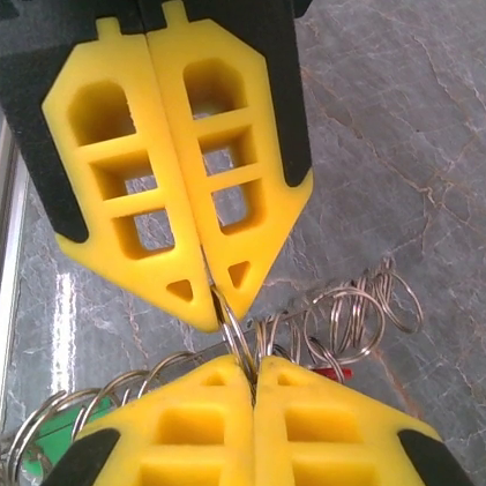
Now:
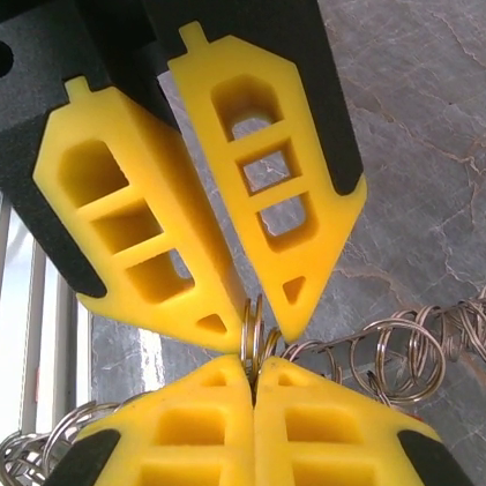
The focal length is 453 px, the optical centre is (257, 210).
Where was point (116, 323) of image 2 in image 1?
[45, 304]
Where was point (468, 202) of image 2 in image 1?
[420, 232]
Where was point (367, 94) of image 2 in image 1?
[340, 104]
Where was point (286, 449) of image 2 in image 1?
on the gripper
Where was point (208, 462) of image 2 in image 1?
on the gripper
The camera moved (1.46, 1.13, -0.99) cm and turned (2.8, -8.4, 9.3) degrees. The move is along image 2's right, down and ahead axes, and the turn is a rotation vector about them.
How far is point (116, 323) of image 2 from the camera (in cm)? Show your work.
Match in image 1: (45, 304)
Lens distortion: small
Without the rotation = (45, 304) rotated by (-2.8, 8.4, -9.3) degrees = (137, 348)
Disparity in y = 348 − 323 = 25 px
Pixels from centre = 348 − 210 = 138 px
Depth = (focal length × move down − pixels from centre × move ahead) / disparity = (453 × 1.13 − 138 × (-0.99)) / 25 = (511.89 − (-136.62)) / 25 = 648.51 / 25 = 25.9 cm
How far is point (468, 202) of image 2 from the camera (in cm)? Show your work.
Match in image 1: (420, 232)
Lens distortion: small
Without the rotation = (420, 232) rotated by (-2.8, 8.4, -9.3) degrees = (503, 222)
Disparity in x = 503 − 468 = 35 px
Pixels from centre = 503 − 257 = 246 px
Depth = (focal length × move right − pixels from centre × move ahead) / disparity = (453 × 1.46 − 246 × (-0.99)) / 35 = (661.38 − (-243.54)) / 35 = 904.92 / 35 = 25.9 cm
